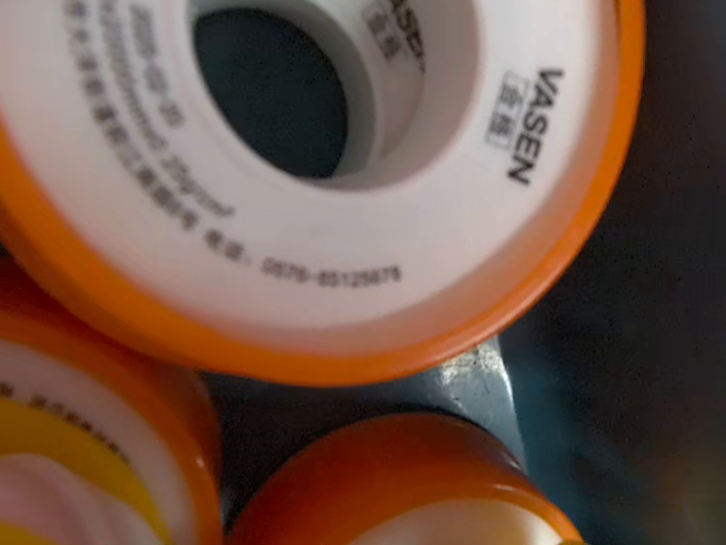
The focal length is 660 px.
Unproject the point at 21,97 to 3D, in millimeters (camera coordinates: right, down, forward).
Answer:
(-29, -15, 71)

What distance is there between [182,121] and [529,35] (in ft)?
0.127

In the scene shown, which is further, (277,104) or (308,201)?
(277,104)

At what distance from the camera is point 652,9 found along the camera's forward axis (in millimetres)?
79

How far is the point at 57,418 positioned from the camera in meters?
0.098

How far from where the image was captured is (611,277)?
10.4 cm

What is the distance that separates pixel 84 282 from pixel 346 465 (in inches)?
2.38

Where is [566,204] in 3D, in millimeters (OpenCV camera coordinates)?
(26, -8, 80)

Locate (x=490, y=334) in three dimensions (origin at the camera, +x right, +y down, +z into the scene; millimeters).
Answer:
(16, 7, 79)

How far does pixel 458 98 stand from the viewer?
80mm

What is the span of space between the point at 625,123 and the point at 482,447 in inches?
2.71

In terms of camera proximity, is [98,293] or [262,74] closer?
[98,293]

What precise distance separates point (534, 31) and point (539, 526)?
80 millimetres

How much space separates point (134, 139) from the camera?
0.240 ft

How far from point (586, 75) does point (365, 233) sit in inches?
1.28

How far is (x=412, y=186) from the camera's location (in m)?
0.078

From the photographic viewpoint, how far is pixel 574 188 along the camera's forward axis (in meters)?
0.079

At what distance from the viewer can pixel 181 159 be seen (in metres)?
0.074

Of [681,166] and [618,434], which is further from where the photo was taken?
[618,434]

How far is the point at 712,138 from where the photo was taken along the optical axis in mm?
76

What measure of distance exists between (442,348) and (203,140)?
0.032 metres
